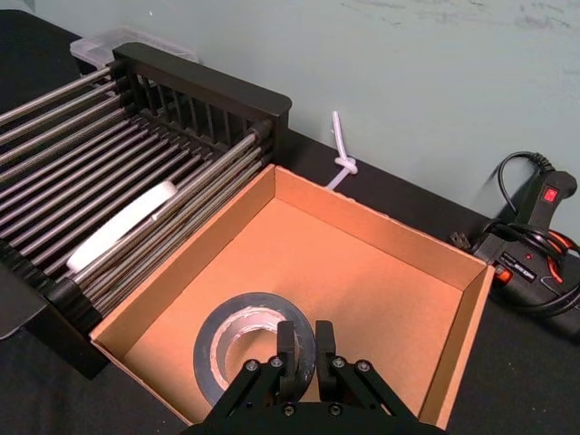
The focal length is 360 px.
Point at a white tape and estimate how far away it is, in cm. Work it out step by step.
Location: (148, 203)
Opposite edges: (68, 267), (170, 183)
Size in pixels = √((170 − 68)² + (267 − 183)²) = 132 px
Real size ≈ 8.3 cm
Depth = focal length × real size / size in pixels = 360 × 8.3 / 132 = 22.6 cm
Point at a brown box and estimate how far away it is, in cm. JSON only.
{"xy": [401, 294], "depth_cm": 28.4}
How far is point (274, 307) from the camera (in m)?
0.189
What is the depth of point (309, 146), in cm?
41.1
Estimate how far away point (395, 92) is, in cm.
33.2
